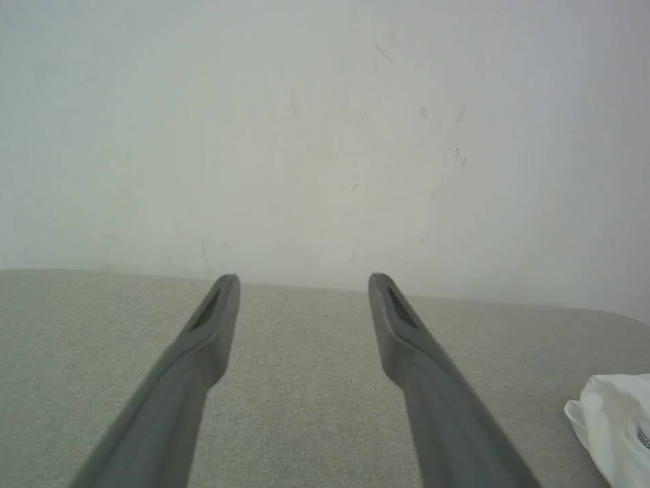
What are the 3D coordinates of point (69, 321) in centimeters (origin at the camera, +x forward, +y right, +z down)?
(31.3, -25.0, 7.6)

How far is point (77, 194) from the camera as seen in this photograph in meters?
0.493

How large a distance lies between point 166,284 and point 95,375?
0.154 metres

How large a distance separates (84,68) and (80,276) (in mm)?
279

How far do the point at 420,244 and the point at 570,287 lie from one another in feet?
1.339

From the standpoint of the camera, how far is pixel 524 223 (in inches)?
25.66

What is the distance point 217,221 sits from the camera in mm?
551

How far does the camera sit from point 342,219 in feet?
1.922

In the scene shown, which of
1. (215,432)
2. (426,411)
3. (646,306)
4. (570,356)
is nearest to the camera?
(426,411)

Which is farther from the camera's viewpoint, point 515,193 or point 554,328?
point 515,193

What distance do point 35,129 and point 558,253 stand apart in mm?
958

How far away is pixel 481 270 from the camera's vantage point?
27.14 inches

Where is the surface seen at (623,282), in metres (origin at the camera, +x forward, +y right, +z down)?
(0.782, 0.705, 0.091)

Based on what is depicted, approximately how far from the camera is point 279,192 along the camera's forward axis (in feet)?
1.788

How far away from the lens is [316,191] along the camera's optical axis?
554 mm

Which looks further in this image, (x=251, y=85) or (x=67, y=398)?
(x=251, y=85)

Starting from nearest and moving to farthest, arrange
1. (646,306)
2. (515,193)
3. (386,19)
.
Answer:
1. (386,19)
2. (515,193)
3. (646,306)

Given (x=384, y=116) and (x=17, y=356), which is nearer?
(x=17, y=356)

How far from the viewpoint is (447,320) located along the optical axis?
402 mm

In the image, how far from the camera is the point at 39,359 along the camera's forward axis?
10.41 inches

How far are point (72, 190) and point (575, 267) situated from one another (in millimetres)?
978

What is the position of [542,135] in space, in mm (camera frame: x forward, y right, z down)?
(571, 375, -187)

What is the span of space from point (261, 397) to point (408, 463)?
117 millimetres
